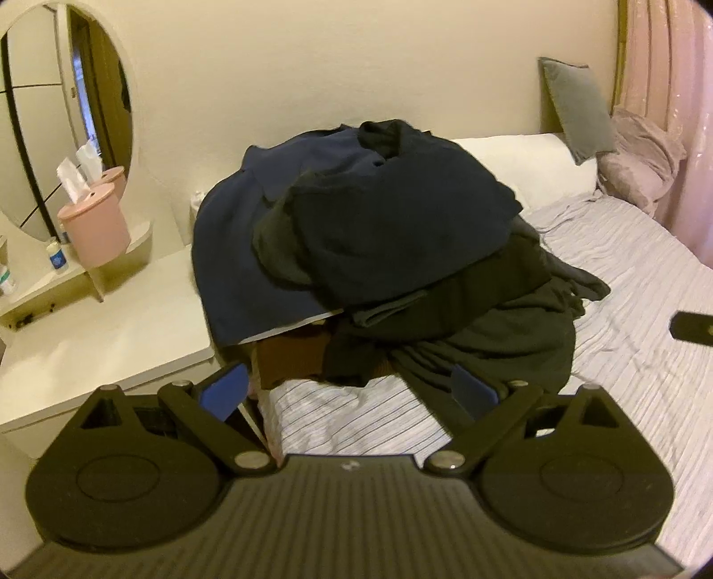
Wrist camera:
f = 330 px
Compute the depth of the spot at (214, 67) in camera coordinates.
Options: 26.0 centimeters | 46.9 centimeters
46.9 centimeters
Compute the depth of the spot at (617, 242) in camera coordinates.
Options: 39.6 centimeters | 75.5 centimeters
75.5 centimeters
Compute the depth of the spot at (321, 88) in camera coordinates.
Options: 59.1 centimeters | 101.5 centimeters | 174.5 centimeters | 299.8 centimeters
59.1 centimeters
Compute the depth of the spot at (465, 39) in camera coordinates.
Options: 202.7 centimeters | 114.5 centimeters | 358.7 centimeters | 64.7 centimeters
64.7 centimeters
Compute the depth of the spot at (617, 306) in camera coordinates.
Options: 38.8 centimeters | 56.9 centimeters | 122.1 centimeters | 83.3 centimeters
56.9 centimeters
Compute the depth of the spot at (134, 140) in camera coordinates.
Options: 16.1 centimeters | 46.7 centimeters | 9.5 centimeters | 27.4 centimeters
46.7 centimeters
